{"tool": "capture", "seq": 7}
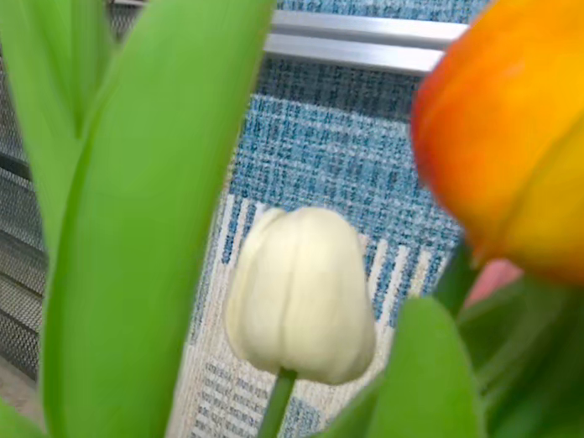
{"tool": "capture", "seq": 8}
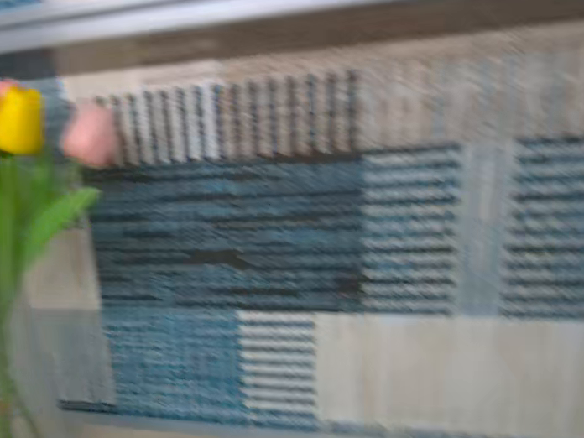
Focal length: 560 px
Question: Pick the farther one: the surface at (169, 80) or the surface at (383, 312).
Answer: the surface at (383, 312)

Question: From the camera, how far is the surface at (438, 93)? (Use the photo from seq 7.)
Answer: about 8.4 centimeters

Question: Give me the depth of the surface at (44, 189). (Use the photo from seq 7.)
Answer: about 9.3 centimeters

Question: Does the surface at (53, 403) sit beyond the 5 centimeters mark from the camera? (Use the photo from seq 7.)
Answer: yes

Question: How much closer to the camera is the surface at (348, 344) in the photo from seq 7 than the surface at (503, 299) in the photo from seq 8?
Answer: 40.1 centimeters

